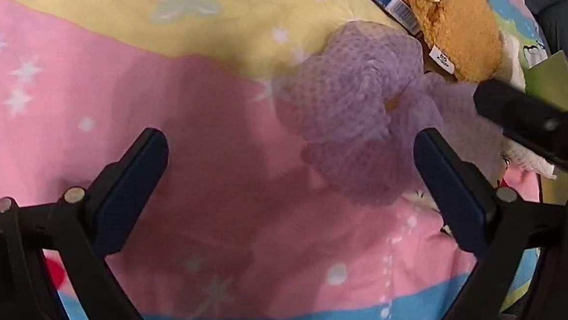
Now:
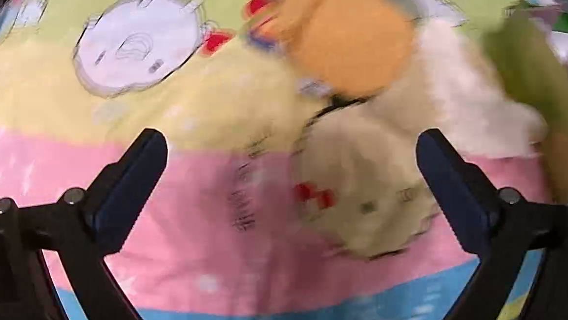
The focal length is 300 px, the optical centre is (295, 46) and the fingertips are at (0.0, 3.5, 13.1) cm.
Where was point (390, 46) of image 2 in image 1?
[494, 46]
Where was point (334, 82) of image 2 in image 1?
[460, 63]
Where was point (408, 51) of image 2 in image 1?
[501, 56]
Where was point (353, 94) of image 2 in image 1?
[466, 79]
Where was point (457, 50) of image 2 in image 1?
[519, 70]
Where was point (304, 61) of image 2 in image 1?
[444, 32]
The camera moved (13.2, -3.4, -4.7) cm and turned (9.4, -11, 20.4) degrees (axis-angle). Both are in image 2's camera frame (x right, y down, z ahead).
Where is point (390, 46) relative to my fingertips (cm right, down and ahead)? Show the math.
Same point in image 1: (494, 46)
Lens distortion: too large to triangulate
Depth ≈ 23.5 cm
Right of the camera ≈ 7.8 cm
Down from the camera ≈ 0.0 cm
From the fingertips = (right, down, depth) − fingertips = (7.8, 0.0, 23.5) − (0.0, 3.5, 13.1) = (7.8, -3.5, 10.4) cm
If I closed now, would that point be between the fingertips? no
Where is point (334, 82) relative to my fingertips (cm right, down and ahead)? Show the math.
Same point in image 1: (460, 63)
Lens distortion: too large to triangulate
Depth ≈ 22.3 cm
Right of the camera = (x − centre x) × depth ÷ focal length = (334 − 295) × 22.3 ÷ 300 = 2.9 cm
Down from the camera = (y − centre y) × depth ÷ focal length = (82 − 46) × 22.3 ÷ 300 = 2.7 cm
From the fingertips = (right, down, depth) − fingertips = (2.9, 2.7, 22.3) − (0.0, 3.5, 13.1) = (2.9, -0.8, 9.2) cm
If I closed now, would that point be between the fingertips? no
